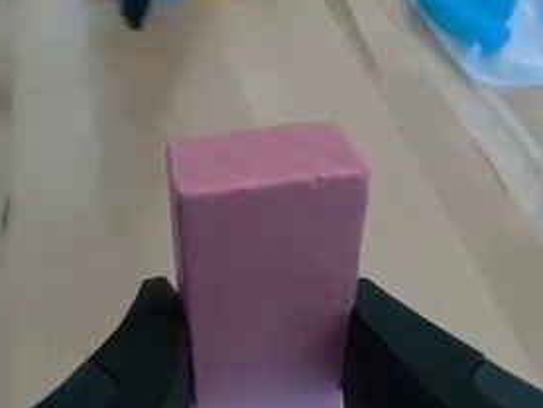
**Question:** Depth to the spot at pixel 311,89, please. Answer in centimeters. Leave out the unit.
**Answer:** 43.2

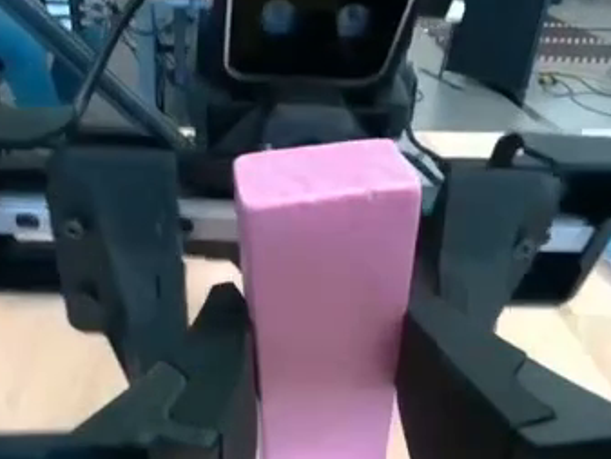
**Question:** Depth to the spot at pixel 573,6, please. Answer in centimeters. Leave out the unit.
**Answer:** 451.7

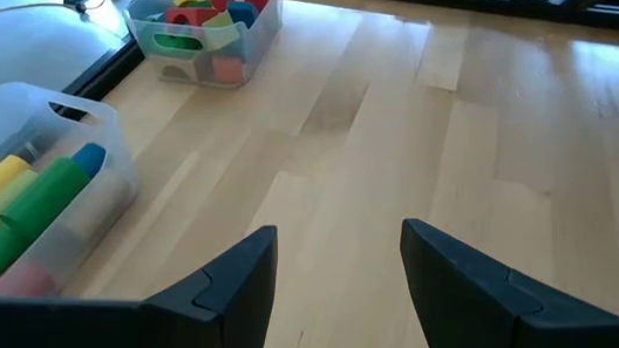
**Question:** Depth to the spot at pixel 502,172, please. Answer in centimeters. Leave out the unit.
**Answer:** 35.4

